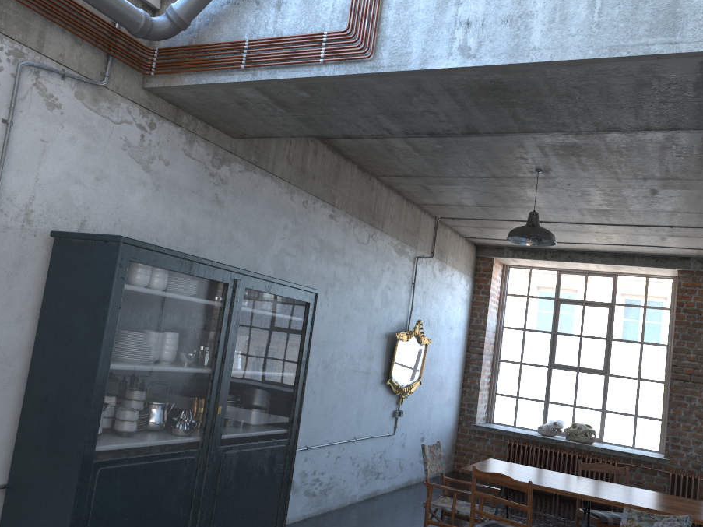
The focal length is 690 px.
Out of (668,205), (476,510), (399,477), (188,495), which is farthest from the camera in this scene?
(399,477)

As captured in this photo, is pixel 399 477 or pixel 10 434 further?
pixel 399 477

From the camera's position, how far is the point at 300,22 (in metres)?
4.27

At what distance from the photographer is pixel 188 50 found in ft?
15.1

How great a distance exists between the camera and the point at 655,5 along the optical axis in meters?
3.34

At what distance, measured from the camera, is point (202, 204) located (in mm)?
5444

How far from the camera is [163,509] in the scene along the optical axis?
174 inches

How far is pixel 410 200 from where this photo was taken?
9286 mm

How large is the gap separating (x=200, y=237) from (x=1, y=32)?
2.10 meters

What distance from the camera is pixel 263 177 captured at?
6172 millimetres

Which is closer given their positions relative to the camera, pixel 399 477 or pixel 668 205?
pixel 668 205

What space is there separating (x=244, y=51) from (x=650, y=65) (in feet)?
7.85

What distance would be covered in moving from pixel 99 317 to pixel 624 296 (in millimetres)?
9954

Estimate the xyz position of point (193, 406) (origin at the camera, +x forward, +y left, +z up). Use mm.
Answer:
(4639, 1062, -963)

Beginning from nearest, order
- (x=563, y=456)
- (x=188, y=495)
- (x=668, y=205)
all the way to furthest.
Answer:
(x=188, y=495), (x=668, y=205), (x=563, y=456)

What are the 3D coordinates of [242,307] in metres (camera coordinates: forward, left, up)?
(5.06, 0.80, -0.32)

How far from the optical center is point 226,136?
18.6ft

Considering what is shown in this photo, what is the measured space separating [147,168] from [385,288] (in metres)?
4.41

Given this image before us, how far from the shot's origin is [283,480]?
5.73 m

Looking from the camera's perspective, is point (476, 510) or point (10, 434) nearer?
point (10, 434)

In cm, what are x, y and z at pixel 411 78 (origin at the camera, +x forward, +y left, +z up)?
(399, -35, 107)

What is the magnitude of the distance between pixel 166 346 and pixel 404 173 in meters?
4.30

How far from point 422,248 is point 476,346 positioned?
115 inches
